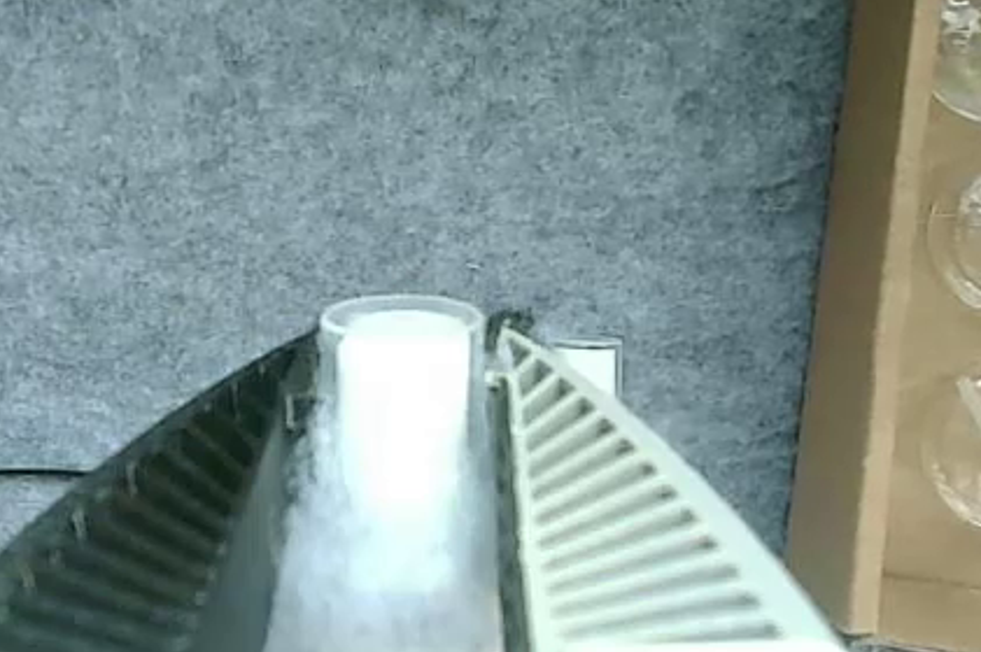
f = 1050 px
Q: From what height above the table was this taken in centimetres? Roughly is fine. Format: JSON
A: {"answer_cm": 25}
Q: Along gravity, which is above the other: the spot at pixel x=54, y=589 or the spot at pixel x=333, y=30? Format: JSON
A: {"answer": "spot at pixel x=54, y=589"}
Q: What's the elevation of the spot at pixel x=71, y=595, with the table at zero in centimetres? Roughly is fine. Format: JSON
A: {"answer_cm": 17}
